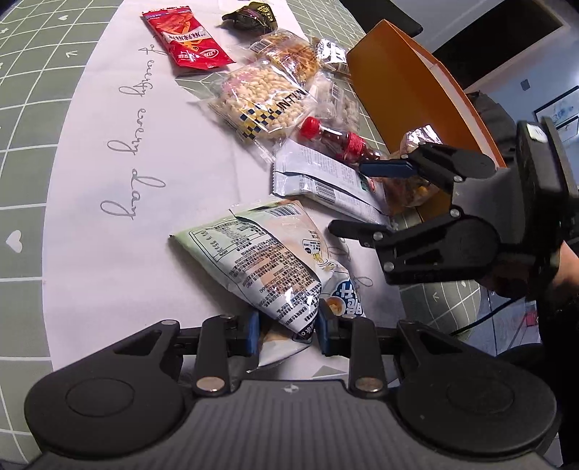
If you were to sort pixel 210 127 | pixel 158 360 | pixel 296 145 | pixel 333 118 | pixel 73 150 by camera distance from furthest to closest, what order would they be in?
pixel 333 118 → pixel 296 145 → pixel 210 127 → pixel 73 150 → pixel 158 360

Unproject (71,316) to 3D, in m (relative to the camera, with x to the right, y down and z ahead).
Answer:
(-0.125, 0.043, 0.112)

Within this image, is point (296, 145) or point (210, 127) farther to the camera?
point (296, 145)

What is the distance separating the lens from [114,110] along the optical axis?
0.526 ft

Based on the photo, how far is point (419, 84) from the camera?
0.902 feet

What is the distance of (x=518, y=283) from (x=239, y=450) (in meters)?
0.246

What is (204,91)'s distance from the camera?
21.1 centimetres

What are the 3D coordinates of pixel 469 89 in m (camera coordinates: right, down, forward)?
(1.630, -1.390, 1.766)

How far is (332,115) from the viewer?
270 millimetres

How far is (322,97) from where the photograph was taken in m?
0.285

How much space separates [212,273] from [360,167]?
0.612ft

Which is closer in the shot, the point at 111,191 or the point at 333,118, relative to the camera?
the point at 111,191

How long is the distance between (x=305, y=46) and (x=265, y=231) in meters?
0.272

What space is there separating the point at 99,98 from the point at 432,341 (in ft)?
0.867

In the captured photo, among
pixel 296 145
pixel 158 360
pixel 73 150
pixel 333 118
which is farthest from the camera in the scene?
pixel 333 118

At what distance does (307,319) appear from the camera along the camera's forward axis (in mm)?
132

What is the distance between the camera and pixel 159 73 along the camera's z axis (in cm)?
19.1

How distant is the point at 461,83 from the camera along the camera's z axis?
204.8 cm

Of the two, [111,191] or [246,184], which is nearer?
[111,191]

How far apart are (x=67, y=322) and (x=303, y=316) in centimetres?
13.6

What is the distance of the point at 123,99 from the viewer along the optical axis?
0.166 meters

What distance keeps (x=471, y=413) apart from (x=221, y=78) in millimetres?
292

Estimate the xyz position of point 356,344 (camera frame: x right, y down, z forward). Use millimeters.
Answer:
(22, 34, 84)
